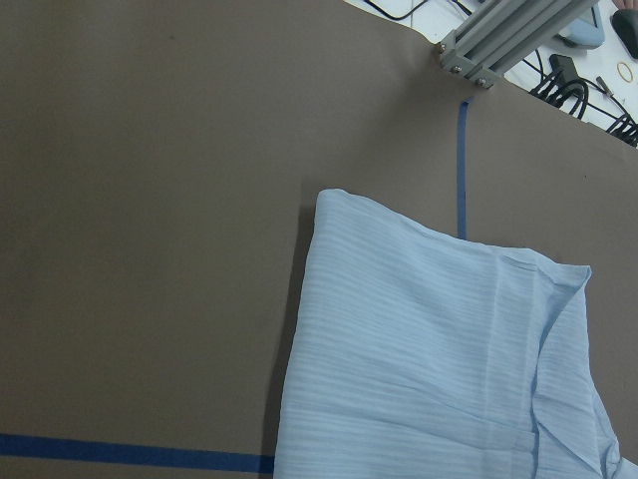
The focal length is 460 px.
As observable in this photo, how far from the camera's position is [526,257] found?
17.24 inches

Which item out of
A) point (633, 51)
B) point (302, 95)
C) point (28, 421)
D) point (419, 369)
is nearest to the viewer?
point (28, 421)

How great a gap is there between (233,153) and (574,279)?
355mm

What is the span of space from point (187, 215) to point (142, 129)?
67 millimetres

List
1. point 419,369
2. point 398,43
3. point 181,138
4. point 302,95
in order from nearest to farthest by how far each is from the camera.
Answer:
point 181,138 < point 419,369 < point 302,95 < point 398,43

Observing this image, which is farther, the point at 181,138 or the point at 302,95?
the point at 302,95

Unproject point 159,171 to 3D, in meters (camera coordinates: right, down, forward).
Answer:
(-0.107, -0.048, 0.312)

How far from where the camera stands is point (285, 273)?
33.1cm

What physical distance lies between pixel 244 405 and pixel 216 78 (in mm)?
237

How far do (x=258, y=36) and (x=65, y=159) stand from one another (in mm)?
185

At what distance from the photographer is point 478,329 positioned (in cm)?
39.2

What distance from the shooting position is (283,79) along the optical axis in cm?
38.0

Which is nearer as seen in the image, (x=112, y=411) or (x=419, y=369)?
(x=112, y=411)

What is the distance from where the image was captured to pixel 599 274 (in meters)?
0.489

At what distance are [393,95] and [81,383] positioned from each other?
34.1 cm

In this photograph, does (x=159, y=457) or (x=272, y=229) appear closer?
(x=159, y=457)

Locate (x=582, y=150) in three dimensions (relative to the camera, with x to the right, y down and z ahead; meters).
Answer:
(0.308, -0.108, 0.542)

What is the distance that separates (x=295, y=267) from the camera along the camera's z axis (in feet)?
1.105

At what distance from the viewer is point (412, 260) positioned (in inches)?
15.06

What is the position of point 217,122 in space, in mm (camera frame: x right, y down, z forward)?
(-75, -88, 342)

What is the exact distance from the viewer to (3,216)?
0.865 feet

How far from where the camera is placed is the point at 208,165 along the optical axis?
32.9 cm

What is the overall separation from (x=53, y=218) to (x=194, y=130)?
11.1 cm
